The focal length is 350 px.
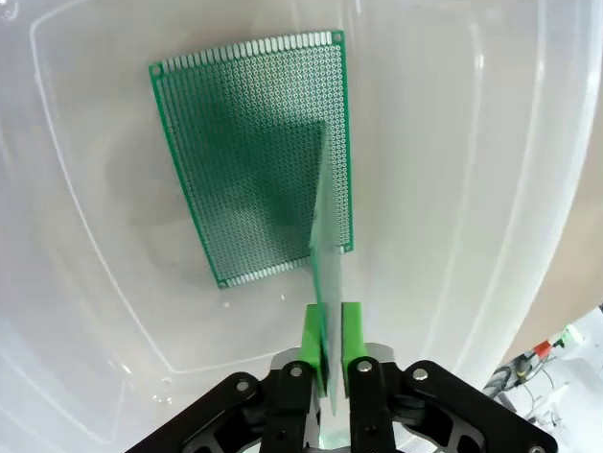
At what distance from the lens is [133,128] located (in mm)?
134

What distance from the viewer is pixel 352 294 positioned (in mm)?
223

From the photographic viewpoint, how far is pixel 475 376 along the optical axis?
0.131m

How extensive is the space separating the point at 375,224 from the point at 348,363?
104 mm

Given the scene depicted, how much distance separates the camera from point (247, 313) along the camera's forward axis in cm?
21.1

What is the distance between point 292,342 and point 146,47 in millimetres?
203

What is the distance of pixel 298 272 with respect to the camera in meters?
0.202

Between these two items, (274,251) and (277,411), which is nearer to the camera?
(277,411)

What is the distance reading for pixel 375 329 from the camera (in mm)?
247

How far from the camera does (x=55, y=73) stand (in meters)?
0.110

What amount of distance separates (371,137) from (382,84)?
2.7 cm

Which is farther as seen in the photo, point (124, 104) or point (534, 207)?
point (124, 104)

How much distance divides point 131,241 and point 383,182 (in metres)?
0.136

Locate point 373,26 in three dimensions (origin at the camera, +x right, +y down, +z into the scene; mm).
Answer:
(32, -89, 135)

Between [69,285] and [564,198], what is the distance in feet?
0.736

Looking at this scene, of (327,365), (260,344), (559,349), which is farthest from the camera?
(559,349)

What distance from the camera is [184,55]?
124mm

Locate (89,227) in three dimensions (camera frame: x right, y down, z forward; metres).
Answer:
(-0.106, 0.000, 0.152)

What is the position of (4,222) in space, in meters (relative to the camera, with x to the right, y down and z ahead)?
(-0.150, -0.003, 0.129)

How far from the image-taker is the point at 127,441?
0.602ft

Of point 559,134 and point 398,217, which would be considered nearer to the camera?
point 559,134

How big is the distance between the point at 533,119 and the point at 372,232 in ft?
0.408

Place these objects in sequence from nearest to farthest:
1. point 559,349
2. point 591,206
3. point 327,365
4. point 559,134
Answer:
1. point 559,134
2. point 327,365
3. point 591,206
4. point 559,349
